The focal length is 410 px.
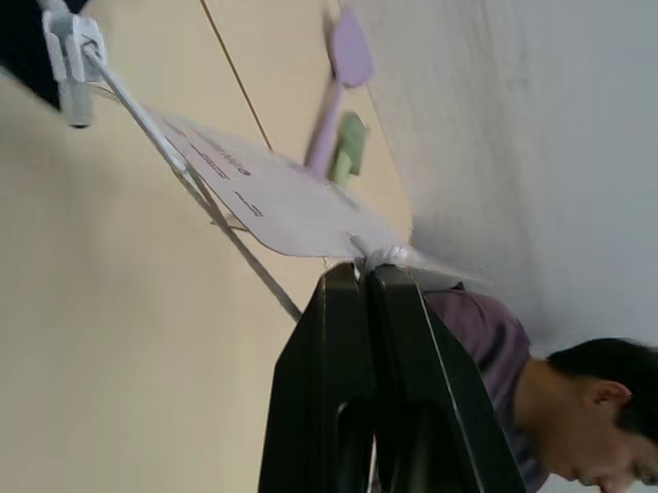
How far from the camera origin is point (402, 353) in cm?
6.4

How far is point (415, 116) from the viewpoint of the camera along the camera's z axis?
637 millimetres

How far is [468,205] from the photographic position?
72.9 cm

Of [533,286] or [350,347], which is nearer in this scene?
[350,347]

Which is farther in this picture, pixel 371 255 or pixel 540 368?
pixel 540 368

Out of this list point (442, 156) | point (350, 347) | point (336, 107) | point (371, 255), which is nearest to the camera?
point (350, 347)

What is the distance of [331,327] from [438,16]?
0.584 meters

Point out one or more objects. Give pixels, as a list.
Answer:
- paper tag [277, 206]

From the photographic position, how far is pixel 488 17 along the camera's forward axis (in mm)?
520

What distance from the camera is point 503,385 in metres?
0.783

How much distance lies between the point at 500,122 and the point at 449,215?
19.4 cm

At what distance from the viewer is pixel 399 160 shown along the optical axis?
699 mm

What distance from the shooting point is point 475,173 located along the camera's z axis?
68.1 cm

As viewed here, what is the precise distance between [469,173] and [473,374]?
0.672m

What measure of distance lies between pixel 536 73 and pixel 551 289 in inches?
17.63

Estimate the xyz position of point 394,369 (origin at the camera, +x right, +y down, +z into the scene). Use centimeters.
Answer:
(1.1, 1.9, 6.2)

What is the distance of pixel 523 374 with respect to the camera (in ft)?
2.589

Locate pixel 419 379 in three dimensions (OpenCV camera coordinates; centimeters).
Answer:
(1.4, 2.0, 6.1)
